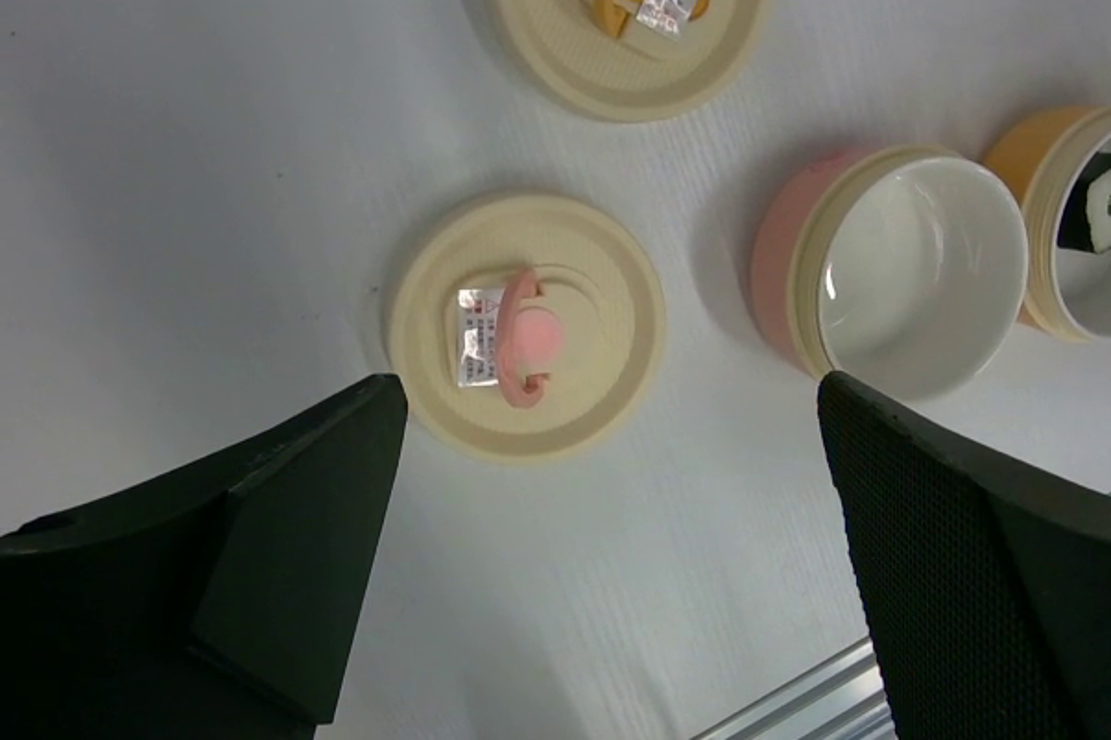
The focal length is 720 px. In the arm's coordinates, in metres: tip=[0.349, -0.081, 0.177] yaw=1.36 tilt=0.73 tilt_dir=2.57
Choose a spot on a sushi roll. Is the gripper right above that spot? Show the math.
Sushi roll: pixel (1104, 213)
Spot straight below the gripper: (498, 279)
Offset right in the image ≈ 0.295 m
Offset up in the image ≈ 0.021 m
Image right, in the arm's axes = (cos(yaw), sin(yaw)) = (cos(1.36), sin(1.36)) = (0.209, 0.978)
Image up, in the arm's axes = (-sin(yaw), cos(yaw)) = (-0.978, 0.209)
Move = offset right · image right + offset up · image up = 0.295 · (0.209, 0.978) + 0.021 · (-0.978, 0.209) = (0.041, 0.293) m
Goal = tip + move = (0.349, -0.081) + (0.041, 0.293) = (0.390, 0.212) m
Distance to move = √(0.041² + 0.293²) = 0.296 m
Lined up (within 0.02 m)? 0.296 ≥ 0.02, so no
